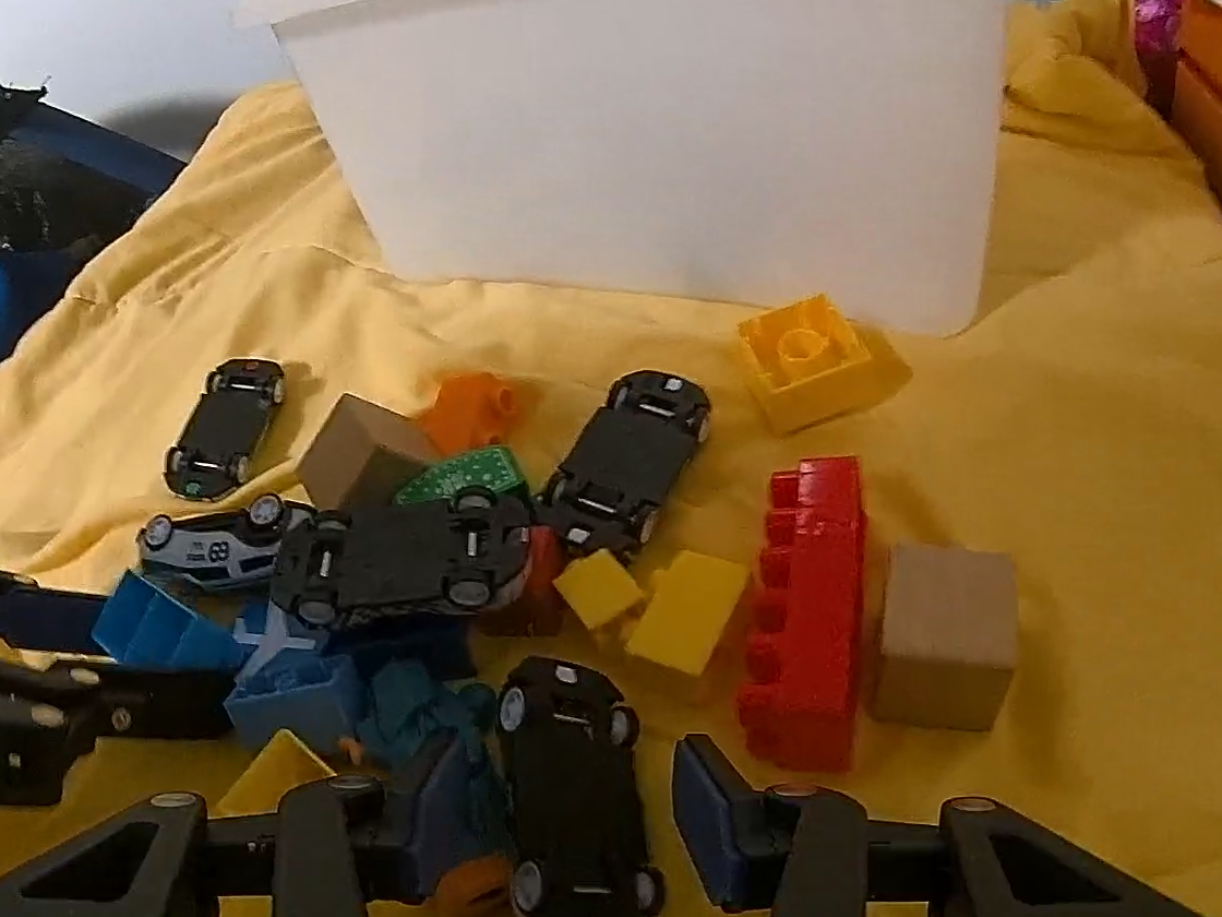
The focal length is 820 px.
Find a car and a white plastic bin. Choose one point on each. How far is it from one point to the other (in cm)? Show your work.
Car: pixel (590, 890), depth ≈ 12.5 cm
White plastic bin: pixel (705, 82), depth ≈ 19.1 cm
Difference across the image ≈ 18.6 cm
Depth difference = 19.1 - 12.5 = 6.6 cm
Distance = √(difference across the image² + depth difference²) = √(18.6² + 6.6²) = 19.7 cm
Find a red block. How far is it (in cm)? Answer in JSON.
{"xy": [802, 654], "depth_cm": 15.3}
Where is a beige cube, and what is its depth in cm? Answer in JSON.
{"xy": [948, 634], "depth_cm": 14.6}
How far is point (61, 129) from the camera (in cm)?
58.4
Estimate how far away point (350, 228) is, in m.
0.343
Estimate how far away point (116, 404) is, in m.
0.303
